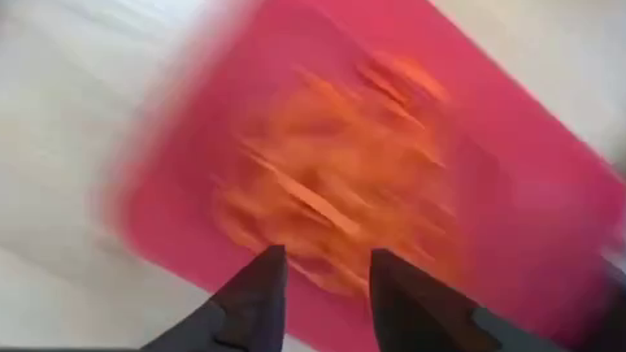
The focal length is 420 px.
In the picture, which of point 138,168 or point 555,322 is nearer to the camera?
point 138,168

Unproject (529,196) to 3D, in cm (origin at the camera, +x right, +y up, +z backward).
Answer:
(12.1, -1.2, -24.3)

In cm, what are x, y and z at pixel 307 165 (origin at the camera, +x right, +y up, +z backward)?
(-0.3, 0.5, -21.0)

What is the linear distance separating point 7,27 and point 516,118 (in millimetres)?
250

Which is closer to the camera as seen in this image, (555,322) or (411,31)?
(411,31)

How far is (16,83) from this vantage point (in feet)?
0.59

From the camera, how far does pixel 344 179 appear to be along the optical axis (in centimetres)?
21.4

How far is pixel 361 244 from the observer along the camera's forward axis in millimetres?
224

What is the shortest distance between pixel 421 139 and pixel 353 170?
4.0cm

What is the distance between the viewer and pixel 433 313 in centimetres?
7.1

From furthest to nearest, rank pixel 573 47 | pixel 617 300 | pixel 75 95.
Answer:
1. pixel 573 47
2. pixel 617 300
3. pixel 75 95

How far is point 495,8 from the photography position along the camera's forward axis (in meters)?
0.22

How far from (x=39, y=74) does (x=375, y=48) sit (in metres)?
0.15

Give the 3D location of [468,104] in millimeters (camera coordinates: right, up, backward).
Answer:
(81, 37, -226)

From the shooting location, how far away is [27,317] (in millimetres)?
201

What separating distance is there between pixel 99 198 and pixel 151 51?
7.4 centimetres

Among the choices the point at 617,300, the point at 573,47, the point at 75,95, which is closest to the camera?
the point at 75,95

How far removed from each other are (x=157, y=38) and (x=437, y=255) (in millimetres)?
182

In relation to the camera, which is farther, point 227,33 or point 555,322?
point 555,322

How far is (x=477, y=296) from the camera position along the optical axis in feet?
0.82

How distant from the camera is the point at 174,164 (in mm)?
201

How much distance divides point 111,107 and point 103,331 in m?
0.12

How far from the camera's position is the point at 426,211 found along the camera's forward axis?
23.2 centimetres
